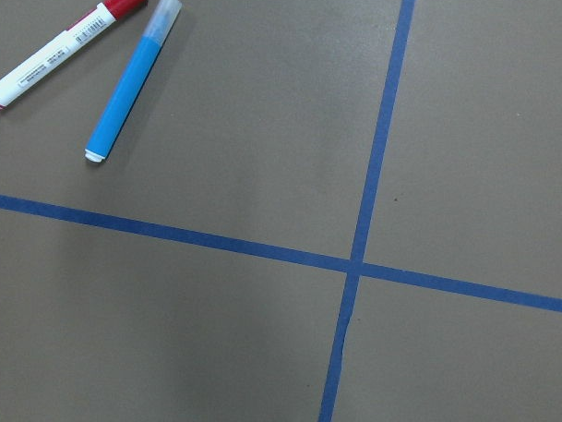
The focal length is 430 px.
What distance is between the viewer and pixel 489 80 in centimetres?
32.5

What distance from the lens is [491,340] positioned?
0.328 metres

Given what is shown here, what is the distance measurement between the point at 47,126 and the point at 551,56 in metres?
0.388

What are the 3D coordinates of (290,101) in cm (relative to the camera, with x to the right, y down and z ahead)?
(0.7, -8.3, 32.1)

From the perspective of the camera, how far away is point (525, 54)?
1.066 ft

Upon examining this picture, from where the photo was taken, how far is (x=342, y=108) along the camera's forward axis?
322 millimetres

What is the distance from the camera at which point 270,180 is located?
1.057 ft

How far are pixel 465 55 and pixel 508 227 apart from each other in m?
0.136

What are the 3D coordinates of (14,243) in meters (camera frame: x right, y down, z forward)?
(-0.200, 0.024, 0.319)

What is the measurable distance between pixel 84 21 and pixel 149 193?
13.3cm

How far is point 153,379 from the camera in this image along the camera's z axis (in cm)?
32.3

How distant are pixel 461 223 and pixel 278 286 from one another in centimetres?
14.9

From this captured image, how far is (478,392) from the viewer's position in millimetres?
329

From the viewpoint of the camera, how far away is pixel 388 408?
32.8cm

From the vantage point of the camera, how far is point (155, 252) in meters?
0.321

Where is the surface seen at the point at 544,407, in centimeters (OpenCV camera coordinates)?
(20.4, 15.3, 33.0)

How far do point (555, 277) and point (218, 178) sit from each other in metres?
0.270

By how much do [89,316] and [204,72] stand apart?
0.203 metres
